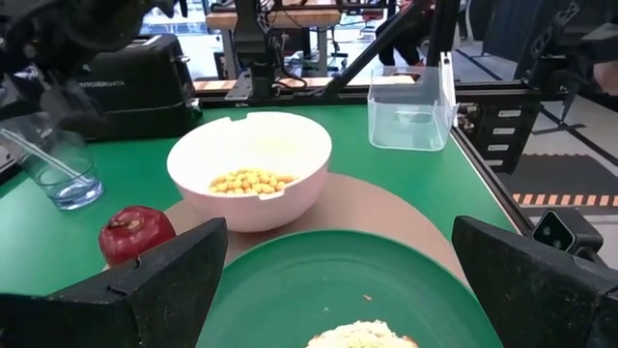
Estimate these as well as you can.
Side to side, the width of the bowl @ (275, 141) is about 0.164 m.
